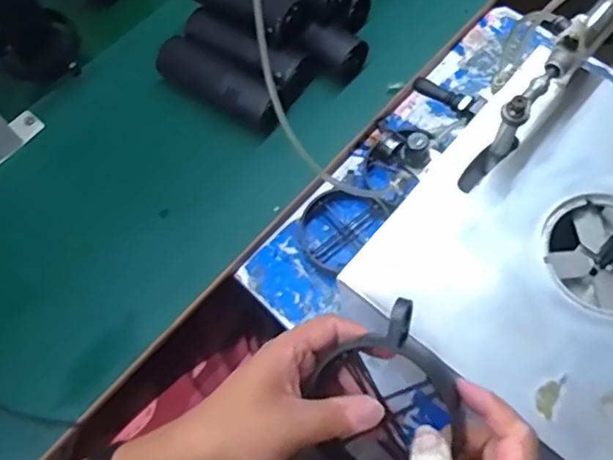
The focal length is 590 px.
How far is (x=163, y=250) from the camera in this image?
652mm

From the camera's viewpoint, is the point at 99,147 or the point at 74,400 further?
the point at 99,147

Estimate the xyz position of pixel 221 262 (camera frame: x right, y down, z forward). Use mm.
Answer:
(-90, 33, 641)

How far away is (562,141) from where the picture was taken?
498mm

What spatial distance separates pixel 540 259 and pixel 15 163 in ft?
1.953

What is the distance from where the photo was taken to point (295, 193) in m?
0.661

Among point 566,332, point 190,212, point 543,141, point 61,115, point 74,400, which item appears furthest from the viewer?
point 61,115

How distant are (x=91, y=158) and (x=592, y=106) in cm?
53.9

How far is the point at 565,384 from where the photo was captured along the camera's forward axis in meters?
0.422

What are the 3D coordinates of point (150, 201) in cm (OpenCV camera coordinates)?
(-17.6, -3.4, 67.2)

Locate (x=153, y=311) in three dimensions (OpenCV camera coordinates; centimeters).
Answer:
(-15.7, 8.2, 62.7)

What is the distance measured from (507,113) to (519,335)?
0.557ft

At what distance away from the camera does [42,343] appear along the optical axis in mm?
622

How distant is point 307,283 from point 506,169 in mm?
246

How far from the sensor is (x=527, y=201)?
1.575 ft

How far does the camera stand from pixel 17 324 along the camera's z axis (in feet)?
2.072

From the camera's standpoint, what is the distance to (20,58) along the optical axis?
0.771 m

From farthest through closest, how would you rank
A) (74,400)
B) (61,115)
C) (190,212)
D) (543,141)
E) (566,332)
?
(61,115) > (190,212) > (74,400) > (543,141) > (566,332)

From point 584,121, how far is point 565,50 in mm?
76

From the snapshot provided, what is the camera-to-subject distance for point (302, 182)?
0.662 m

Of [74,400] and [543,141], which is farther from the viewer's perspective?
[74,400]

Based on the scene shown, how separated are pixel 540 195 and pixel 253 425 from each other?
29.0 cm

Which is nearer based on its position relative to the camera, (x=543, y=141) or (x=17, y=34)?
(x=543, y=141)
